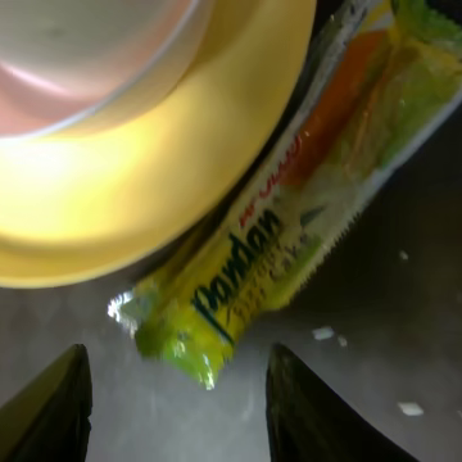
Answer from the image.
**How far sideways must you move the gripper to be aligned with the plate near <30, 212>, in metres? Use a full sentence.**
For the fingers to line up with the plate near <30, 212>, the hand should shift 0.055 m to the left.

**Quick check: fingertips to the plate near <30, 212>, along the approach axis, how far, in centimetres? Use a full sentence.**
Moving straight along its axis, the tool tip reaches the level of the plate near <30, 212> after 7.5 cm.

